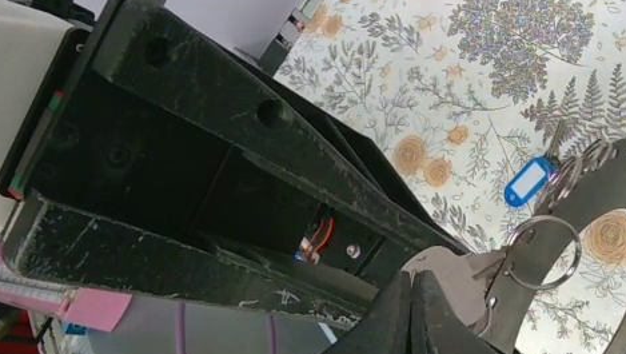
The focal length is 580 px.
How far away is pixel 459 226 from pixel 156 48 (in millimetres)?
385

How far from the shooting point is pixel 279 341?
0.61m

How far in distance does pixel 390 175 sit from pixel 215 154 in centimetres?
6.2

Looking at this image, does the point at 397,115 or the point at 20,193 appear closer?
the point at 20,193

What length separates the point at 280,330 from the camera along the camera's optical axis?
0.62 m

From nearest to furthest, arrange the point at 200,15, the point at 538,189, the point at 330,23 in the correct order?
the point at 538,189 < the point at 330,23 < the point at 200,15

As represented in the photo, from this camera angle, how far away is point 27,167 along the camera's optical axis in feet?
0.52

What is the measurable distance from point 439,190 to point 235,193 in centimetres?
35.8

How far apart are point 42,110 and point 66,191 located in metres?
0.02

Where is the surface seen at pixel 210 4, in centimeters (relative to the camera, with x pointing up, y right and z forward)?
(21.9, -12.6, 78.4)

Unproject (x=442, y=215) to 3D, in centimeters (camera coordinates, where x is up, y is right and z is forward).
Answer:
(-3.5, 11.8, 51.2)

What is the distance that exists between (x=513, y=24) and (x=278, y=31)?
1.345 feet

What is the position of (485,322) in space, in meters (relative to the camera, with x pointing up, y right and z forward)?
(-0.047, 0.055, 0.176)

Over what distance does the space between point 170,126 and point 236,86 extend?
1.02 inches

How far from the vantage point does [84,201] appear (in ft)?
0.56

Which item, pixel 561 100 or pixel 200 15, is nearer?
pixel 561 100

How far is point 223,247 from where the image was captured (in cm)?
17.3

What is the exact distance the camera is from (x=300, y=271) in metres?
0.17

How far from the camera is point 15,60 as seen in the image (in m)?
0.16

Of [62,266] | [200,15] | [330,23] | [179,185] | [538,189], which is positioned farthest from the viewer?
[200,15]

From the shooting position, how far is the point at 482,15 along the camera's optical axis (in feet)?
1.78

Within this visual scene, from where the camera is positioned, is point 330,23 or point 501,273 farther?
point 330,23

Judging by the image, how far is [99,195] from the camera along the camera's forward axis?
0.17 metres
